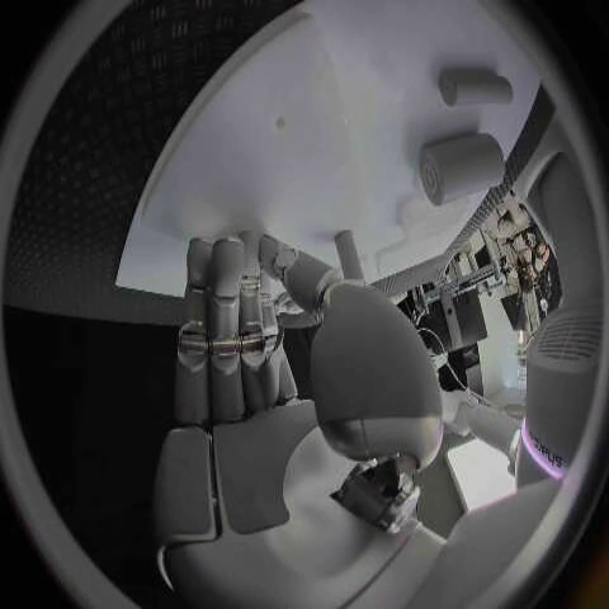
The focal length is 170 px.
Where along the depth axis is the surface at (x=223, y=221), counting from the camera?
88 millimeters from the camera.

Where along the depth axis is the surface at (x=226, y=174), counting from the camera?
63 millimeters from the camera.

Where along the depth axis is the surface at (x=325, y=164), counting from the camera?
74 millimeters from the camera.

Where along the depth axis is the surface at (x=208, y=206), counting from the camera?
75 millimeters from the camera.

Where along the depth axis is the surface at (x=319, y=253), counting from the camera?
155 millimeters from the camera.

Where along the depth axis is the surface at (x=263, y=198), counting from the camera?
83 millimeters from the camera.

